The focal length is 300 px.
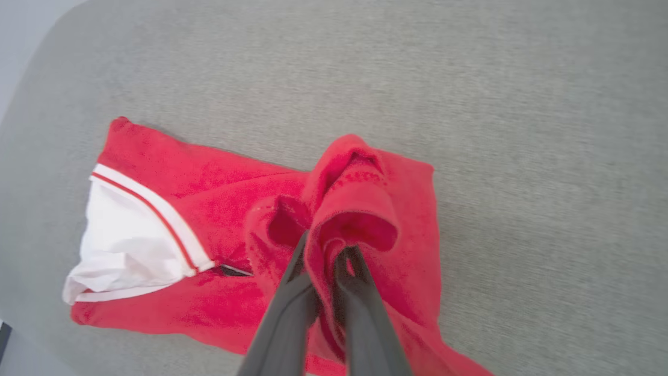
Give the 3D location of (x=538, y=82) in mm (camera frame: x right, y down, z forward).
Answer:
(143, -73, 208)

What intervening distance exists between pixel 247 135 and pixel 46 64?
450 mm

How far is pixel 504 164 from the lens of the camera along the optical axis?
0.653 ft

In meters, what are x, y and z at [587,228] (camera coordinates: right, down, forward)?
(0.152, 0.024, 0.179)

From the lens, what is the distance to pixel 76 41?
0.428 m

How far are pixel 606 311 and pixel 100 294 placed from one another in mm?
369

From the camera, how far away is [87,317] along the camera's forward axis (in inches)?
10.03

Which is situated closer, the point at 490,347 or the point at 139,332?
the point at 490,347

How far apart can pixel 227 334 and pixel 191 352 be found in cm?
6.0

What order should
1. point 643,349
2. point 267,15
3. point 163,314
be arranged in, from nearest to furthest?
point 643,349, point 163,314, point 267,15

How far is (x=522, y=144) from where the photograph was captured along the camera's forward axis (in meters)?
0.199

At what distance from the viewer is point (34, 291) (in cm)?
33.1

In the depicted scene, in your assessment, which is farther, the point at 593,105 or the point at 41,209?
the point at 41,209

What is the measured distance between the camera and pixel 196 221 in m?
0.230

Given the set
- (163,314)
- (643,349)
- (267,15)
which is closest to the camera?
(643,349)

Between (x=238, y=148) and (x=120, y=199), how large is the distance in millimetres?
112

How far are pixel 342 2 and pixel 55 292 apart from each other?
436 millimetres

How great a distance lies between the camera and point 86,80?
0.374m

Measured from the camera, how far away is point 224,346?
0.218 metres

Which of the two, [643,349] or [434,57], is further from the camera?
[434,57]

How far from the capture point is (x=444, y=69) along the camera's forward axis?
0.751 feet

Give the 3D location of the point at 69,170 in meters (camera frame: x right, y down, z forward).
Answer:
(-0.311, -0.021, 0.334)

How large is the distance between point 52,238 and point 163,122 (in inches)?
7.77
